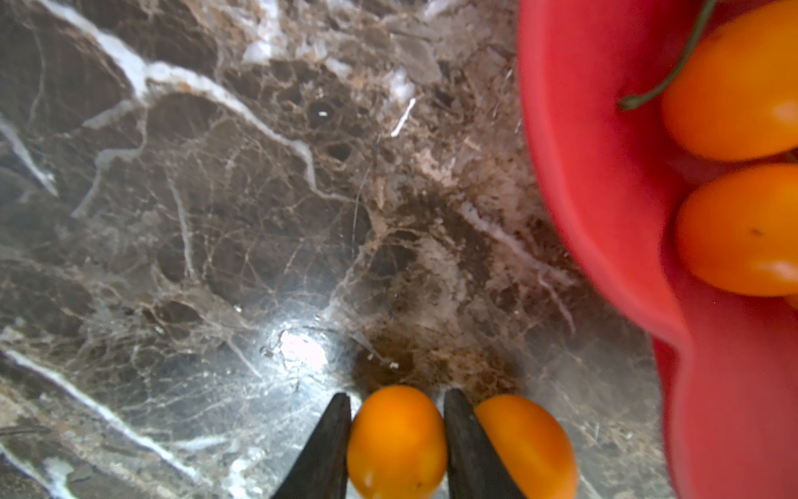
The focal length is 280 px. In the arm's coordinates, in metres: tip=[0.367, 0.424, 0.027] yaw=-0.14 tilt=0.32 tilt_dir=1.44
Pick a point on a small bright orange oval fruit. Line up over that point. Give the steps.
Small bright orange oval fruit: at (396, 440)
Going straight down, the gripper lands at: (399, 407)
Error right in the picture ≈ -0.002 m
Error up in the picture ≈ 0.004 m
Picture right, in the arm's axes = (cos(yaw), sin(yaw)) = (cos(-0.14), sin(-0.14)) = (0.990, -0.140)
Picture up, in the arm's axes = (-sin(yaw), cos(yaw)) = (0.140, 0.990)
Move = error right × picture right + error up × picture up = -0.002 × (0.990, -0.140) + 0.004 × (0.140, 0.990) = (-0.001, 0.004) m
Goal = tip + move = (0.367, 0.424) + (-0.001, 0.004) = (0.366, 0.428) m
Length of the move = √((-0.001)² + 0.004²) = 0.004 m
Lined up to begin with (within 0.02 m)? 0.004 < 0.02, so yes
